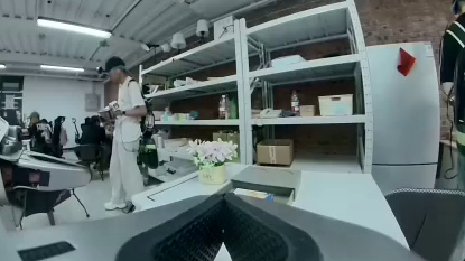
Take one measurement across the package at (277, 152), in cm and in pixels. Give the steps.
Physical size ~ 29.4 cm
Edge pixels: (257, 152), (293, 152)
Apparent size = 293 - 257 = 36 px
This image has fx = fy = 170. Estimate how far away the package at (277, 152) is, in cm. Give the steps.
Distance = focal length * physical size / apparent size = 170 * 29.4 / 36 = 138.8 cm
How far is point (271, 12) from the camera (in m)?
1.985
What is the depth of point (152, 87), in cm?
260.9
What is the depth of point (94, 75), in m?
5.128
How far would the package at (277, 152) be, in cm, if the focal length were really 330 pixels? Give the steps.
Distance = focal length * physical size / apparent size = 330 * 29.4 / 36 = 269.5 cm
